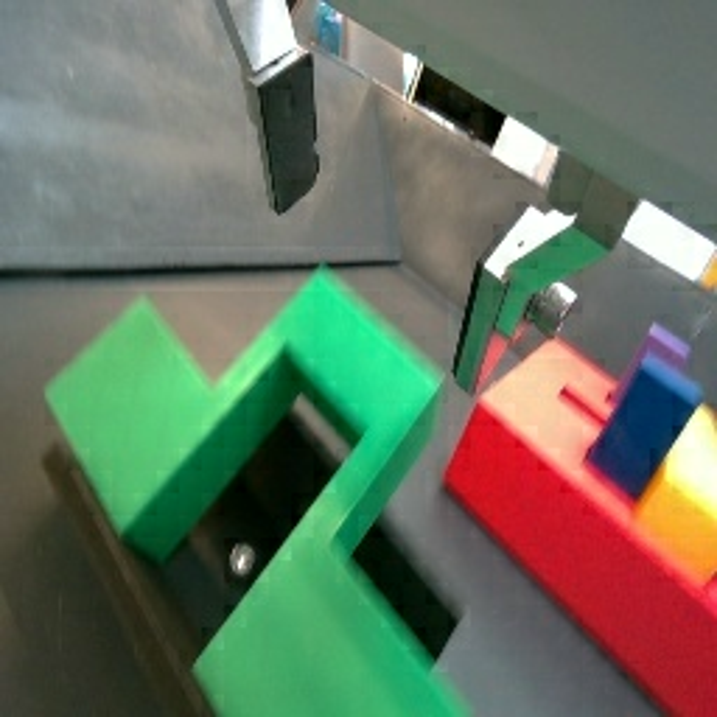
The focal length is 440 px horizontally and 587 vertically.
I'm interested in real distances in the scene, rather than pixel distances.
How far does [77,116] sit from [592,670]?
0.401 m

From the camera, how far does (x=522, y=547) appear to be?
0.260 meters

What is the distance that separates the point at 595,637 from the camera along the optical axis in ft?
0.797

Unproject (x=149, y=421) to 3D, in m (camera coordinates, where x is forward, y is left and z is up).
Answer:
(0.156, 0.072, -0.017)

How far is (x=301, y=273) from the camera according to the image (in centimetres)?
44.4

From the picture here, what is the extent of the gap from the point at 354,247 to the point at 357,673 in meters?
0.439

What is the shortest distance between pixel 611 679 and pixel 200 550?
0.717 ft

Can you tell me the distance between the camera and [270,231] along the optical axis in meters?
0.417

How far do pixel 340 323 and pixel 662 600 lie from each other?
201 millimetres

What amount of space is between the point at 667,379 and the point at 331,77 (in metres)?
0.452

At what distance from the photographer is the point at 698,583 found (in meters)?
0.218

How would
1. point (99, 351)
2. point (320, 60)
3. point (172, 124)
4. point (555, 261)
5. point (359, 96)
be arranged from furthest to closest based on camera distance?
1. point (359, 96)
2. point (320, 60)
3. point (172, 124)
4. point (99, 351)
5. point (555, 261)

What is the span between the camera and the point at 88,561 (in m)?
0.162

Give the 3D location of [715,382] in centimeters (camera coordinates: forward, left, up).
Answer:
(44.5, -37.5, -1.9)

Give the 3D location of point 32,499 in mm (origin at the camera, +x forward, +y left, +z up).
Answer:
(170, 125, -42)

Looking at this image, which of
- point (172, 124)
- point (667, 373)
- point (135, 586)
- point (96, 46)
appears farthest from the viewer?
point (172, 124)

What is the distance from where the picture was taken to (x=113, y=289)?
0.289 m

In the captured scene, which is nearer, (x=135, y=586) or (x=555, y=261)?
(x=555, y=261)

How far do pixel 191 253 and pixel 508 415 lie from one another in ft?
0.821

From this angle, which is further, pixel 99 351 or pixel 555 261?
pixel 99 351

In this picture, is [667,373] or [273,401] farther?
[667,373]

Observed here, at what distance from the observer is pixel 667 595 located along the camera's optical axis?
8.67 inches

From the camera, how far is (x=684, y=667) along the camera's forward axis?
220 millimetres
